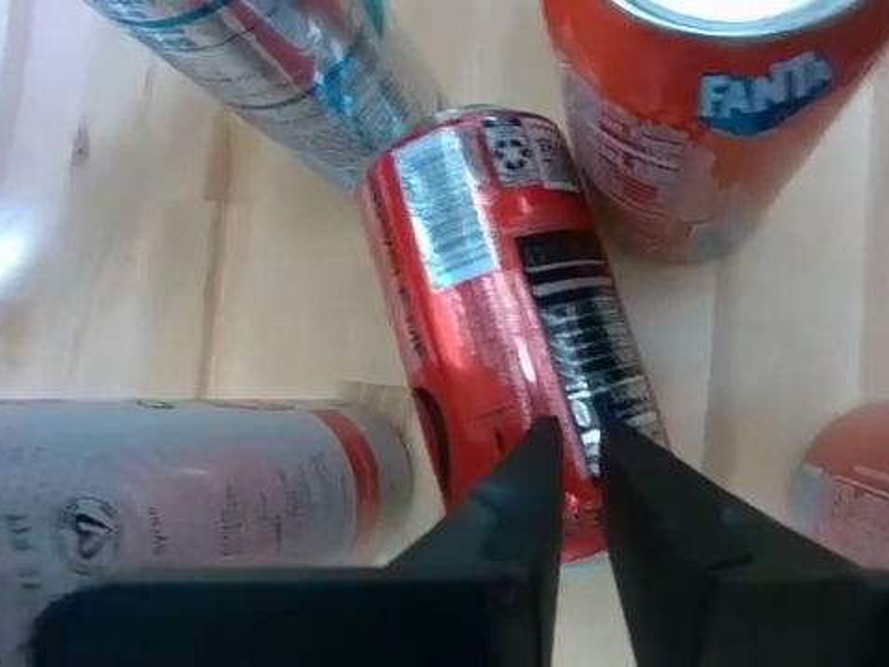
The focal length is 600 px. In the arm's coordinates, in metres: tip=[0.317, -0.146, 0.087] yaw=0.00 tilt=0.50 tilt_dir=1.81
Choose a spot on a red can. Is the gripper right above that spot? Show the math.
Red can: pixel (510, 321)
Spot straight below the gripper: (593, 434)
Offset right in the image ≈ -0.018 m
Offset up in the image ≈ 0.028 m
Image right, in the arm's axes = (cos(yaw), sin(yaw)) = (cos(0.00), sin(0.00)) = (1.000, 0.000)
Image up, in the arm's axes = (-sin(yaw), cos(yaw)) = (0.000, 1.000)
Move = offset right · image right + offset up · image up = -0.018 · (1.000, 0.000) + 0.028 · (0.000, 1.000) = (-0.018, 0.028) m
Goal = tip + move = (0.317, -0.146) + (-0.018, 0.028) = (0.299, -0.118) m
Length of the move = √((-0.018)² + 0.028²) = 0.033 m
Lined up (within 0.02 m)? 0.033 ≥ 0.02, so no
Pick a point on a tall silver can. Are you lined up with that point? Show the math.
Tall silver can: pixel (95, 490)
Spot straight below the gripper: (593, 434)
Offset right in the image ≈ -0.073 m
Offset up in the image ≈ -0.006 m
Image right, in the arm's axes = (cos(yaw), sin(yaw)) = (cos(0.00), sin(0.00)) = (1.000, 0.000)
Image up, in the arm's axes = (-sin(yaw), cos(yaw)) = (0.000, 1.000)
Move = offset right · image right + offset up · image up = -0.073 · (1.000, 0.000) + (-0.006) · (0.000, 1.000) = (-0.073, -0.006) m
Goal = tip + move = (0.317, -0.146) + (-0.073, -0.006) = (0.244, -0.152) m
Length of the move = √((-0.073)² + (-0.006)²) = 0.073 m
Lined up (within 0.02 m)? 0.073 ≥ 0.02, so no
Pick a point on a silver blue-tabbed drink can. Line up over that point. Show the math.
Silver blue-tabbed drink can: pixel (304, 62)
Spot straight below the gripper: (593, 434)
Offset right in the image ≈ -0.064 m
Offset up in the image ≈ 0.088 m
Image right, in the arm's axes = (cos(yaw), sin(yaw)) = (cos(0.00), sin(0.00)) = (1.000, 0.000)
Image up, in the arm's axes = (-sin(yaw), cos(yaw)) = (0.000, 1.000)
Move = offset right · image right + offset up · image up = -0.064 · (1.000, 0.000) + 0.088 · (0.000, 1.000) = (-0.064, 0.088) m
Goal = tip + move = (0.317, -0.146) + (-0.064, 0.088) = (0.253, -0.058) m
Length of the move = √((-0.064)² + 0.088²) = 0.109 m
Lined up to begin with (within 0.02 m)? 0.109 ≥ 0.02, so no
